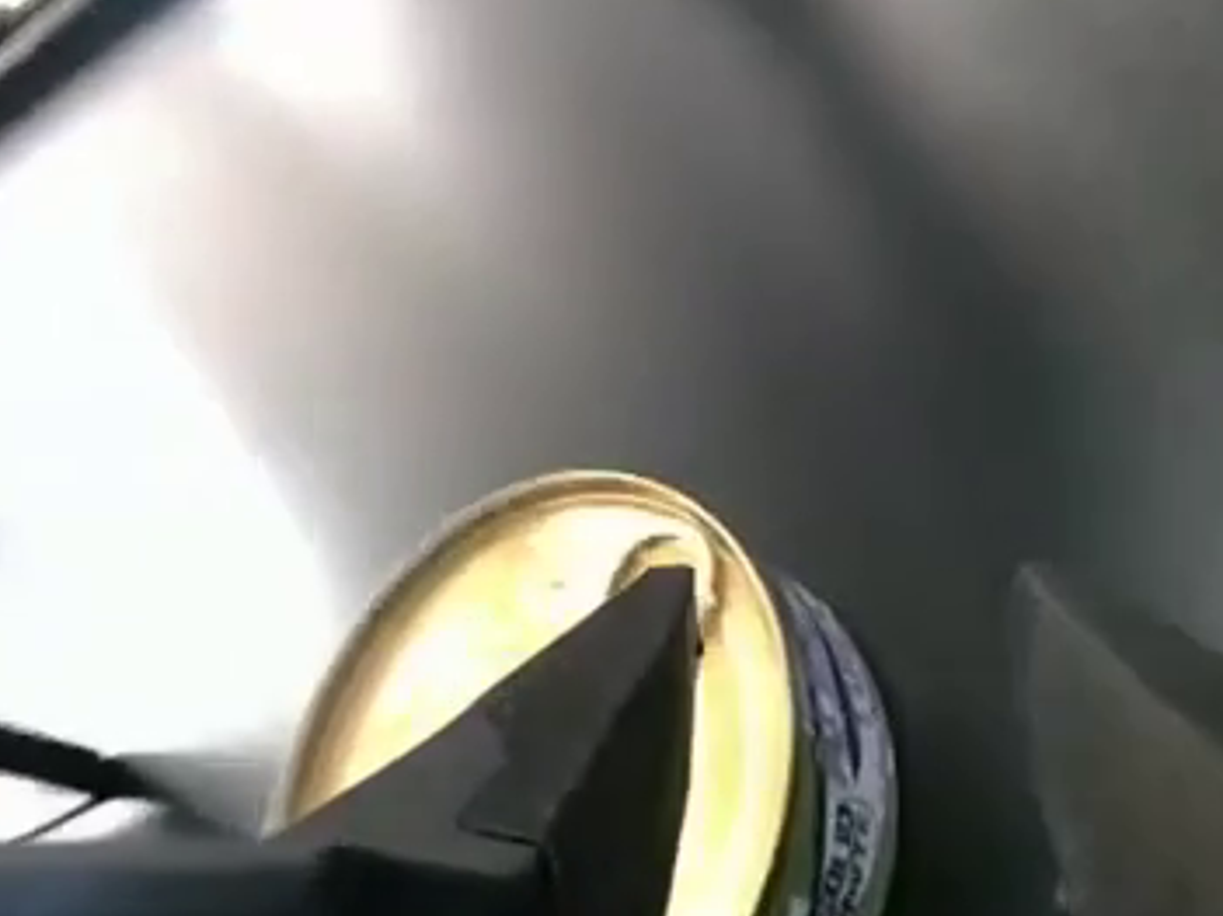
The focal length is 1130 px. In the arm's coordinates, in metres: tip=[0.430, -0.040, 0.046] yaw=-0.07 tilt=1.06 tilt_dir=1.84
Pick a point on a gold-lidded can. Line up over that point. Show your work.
Gold-lidded can: pixel (785, 844)
Where the gripper would land: (1057, 773)
Gap right in the image ≈ -0.020 m
Gap up in the image ≈ -0.014 m
Image right, in the arm's axes = (cos(yaw), sin(yaw)) = (cos(-0.07), sin(-0.07)) = (0.998, -0.070)
Image up, in the arm's axes = (-sin(yaw), cos(yaw)) = (0.070, 0.998)
Move = gap right × image right + gap up × image up = -0.020 × (0.998, -0.070) + (-0.014) × (0.070, 0.998) = (-0.021, -0.013) m
Target = tip + move = (0.430, -0.040) + (-0.021, -0.013) = (0.409, -0.053) m
Distance to move = √((-0.021)² + (-0.013)²) = 0.025 m
Lined up before moving (within 0.02 m)? 0.025 ≥ 0.02, so no
